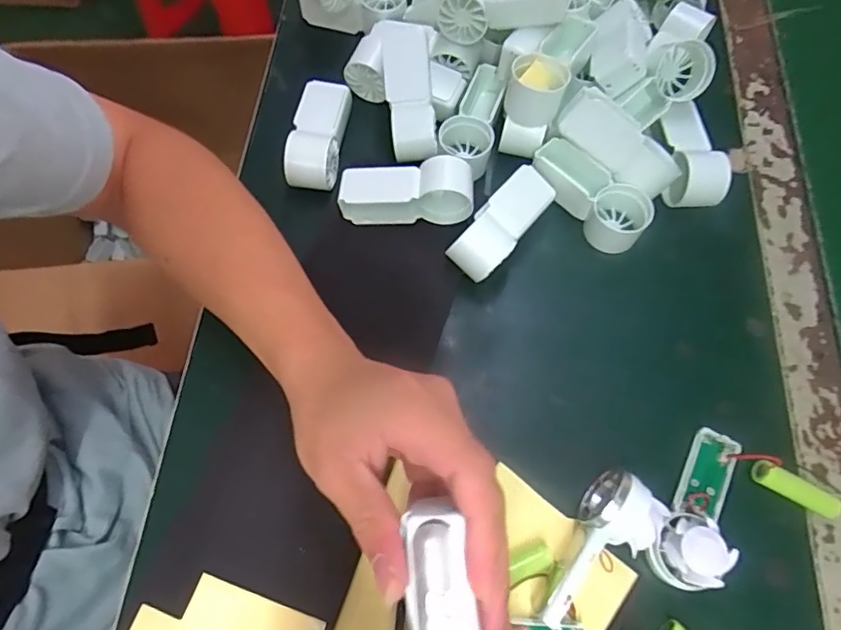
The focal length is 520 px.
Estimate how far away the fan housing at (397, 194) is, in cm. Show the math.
Opposite edges: (338, 189), (473, 189)
Actual size ≈ 9.7 cm
Apparent size = 473 - 338 = 135 px
Distance from the camera = focal length × actual size / apparent size = 520 × 9.7 / 135 = 37.4 cm
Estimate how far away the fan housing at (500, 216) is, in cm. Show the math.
Opposite edges: (542, 176), (461, 269)
Actual size ≈ 8.8 cm
Apparent size = √((542 - 461)² + (269 - 176)²) = 123 px
Distance from the camera = focal length × actual size / apparent size = 520 × 8.8 / 123 = 37.2 cm
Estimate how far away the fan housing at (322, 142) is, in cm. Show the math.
Opposite edges: (327, 82), (305, 188)
Actual size ≈ 8.5 cm
Apparent size = √((327 - 305)² + (188 - 82)²) = 108 px
Distance from the camera = focal length × actual size / apparent size = 520 × 8.5 / 108 = 40.9 cm
